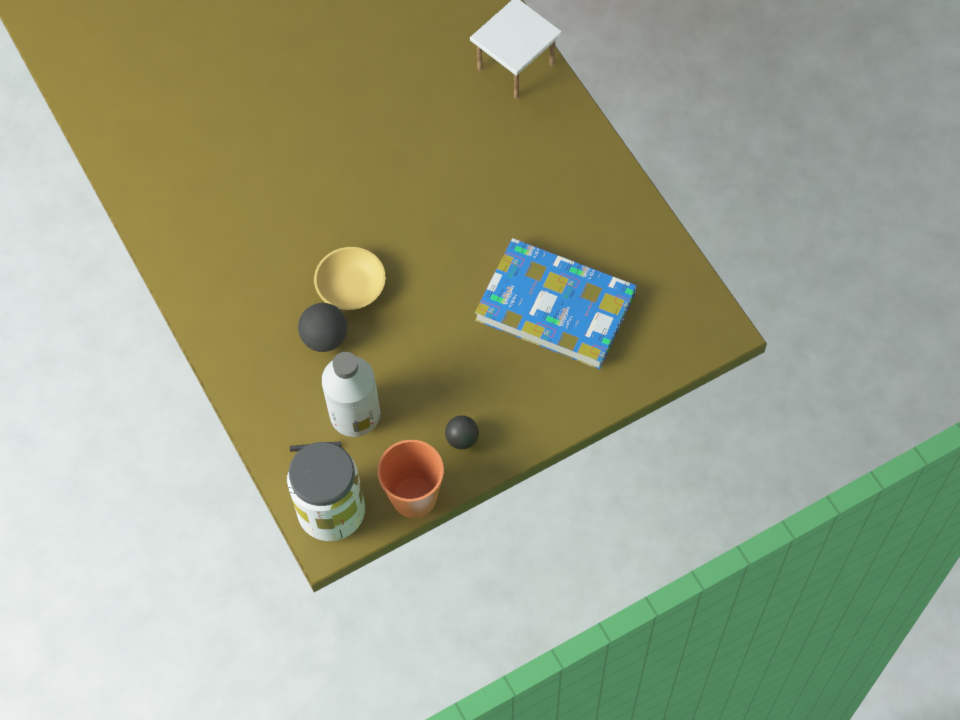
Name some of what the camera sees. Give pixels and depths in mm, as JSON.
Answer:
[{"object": "cup", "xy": [411, 476], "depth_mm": 2221}, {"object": "book", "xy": [555, 303], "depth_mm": 2304}]

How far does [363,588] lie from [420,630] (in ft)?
0.402

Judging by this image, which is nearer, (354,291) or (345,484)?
(345,484)

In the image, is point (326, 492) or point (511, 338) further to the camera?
point (511, 338)

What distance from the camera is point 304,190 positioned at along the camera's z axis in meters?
2.411

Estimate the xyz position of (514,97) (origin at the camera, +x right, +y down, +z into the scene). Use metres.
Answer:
(0.048, -0.364, 2.468)

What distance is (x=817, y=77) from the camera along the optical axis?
3442 millimetres

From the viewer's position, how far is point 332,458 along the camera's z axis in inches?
82.69

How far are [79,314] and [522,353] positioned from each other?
4.050 ft

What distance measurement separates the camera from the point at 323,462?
2.098 m

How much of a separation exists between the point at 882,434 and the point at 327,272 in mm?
1215

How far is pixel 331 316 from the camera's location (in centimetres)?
225.9

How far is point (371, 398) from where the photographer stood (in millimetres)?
2184

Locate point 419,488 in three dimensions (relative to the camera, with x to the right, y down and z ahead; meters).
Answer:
(-0.075, 0.160, 2.216)

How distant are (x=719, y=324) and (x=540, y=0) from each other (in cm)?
140.5

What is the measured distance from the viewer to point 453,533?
305.1 cm

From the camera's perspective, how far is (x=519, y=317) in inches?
90.40

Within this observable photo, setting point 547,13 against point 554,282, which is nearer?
point 554,282
